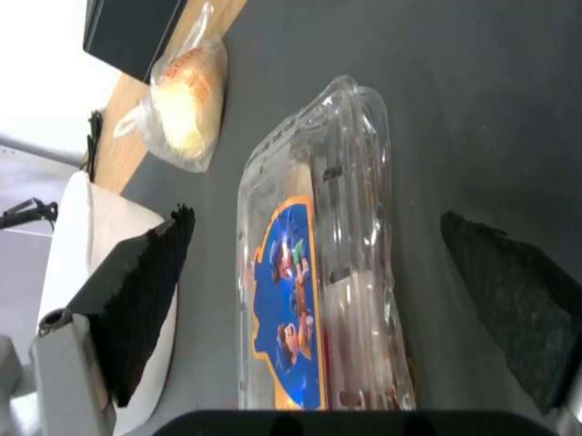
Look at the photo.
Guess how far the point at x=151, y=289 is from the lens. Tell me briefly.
Measured from the camera, the point at x=151, y=289 is 3.7 in away.

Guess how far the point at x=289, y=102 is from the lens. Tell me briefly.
Measured from the camera, the point at x=289, y=102 is 9.1 in away.

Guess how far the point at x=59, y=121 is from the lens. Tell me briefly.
Measured from the camera, the point at x=59, y=121 is 28.6 in away.

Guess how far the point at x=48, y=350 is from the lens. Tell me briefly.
Measured from the camera, the point at x=48, y=350 is 2.6 in away.

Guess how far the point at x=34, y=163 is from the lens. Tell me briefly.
Measured from the camera, the point at x=34, y=163 is 31.4 in away.

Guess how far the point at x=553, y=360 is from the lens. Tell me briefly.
Measured from the camera, the point at x=553, y=360 is 2.8 in away.

